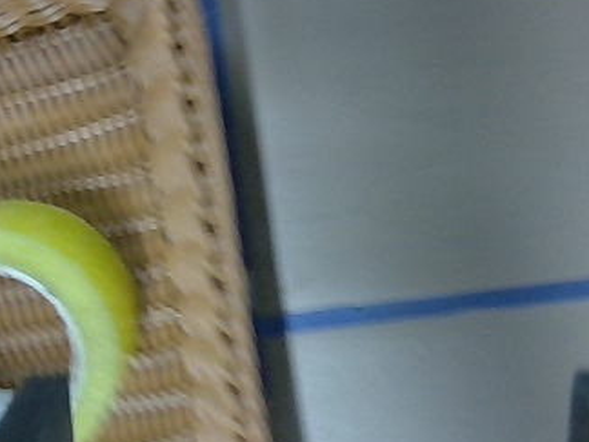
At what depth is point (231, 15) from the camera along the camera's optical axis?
36.9 centimetres

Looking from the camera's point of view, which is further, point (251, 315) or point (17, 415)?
point (251, 315)

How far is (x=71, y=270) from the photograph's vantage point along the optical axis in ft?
1.094

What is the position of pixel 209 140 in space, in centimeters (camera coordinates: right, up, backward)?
(-3.0, 2.9, -30.3)

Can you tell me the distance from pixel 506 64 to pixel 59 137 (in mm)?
200

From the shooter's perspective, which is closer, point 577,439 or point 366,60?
point 577,439

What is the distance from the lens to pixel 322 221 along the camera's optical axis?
1.288 ft

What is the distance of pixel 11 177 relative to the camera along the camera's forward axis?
375mm

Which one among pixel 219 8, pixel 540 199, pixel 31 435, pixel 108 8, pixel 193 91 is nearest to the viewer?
pixel 31 435

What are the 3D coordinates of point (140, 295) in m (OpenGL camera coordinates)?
(-0.069, -0.033, -0.382)

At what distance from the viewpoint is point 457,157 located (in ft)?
1.269

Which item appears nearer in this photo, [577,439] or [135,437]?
[577,439]

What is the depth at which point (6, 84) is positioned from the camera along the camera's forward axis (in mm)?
366

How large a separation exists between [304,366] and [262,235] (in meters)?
0.067

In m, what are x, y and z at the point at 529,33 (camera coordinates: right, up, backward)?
(0.103, 0.082, -0.374)

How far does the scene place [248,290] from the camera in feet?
1.309

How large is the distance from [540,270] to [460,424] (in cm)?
8.5

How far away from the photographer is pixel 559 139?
0.385m

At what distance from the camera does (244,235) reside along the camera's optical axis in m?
0.393

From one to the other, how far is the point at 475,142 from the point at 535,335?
97mm

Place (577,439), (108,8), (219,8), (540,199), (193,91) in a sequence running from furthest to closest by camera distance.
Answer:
(540,199), (219,8), (108,8), (193,91), (577,439)

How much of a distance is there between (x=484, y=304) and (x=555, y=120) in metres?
0.091

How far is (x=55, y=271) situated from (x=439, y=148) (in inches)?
6.93
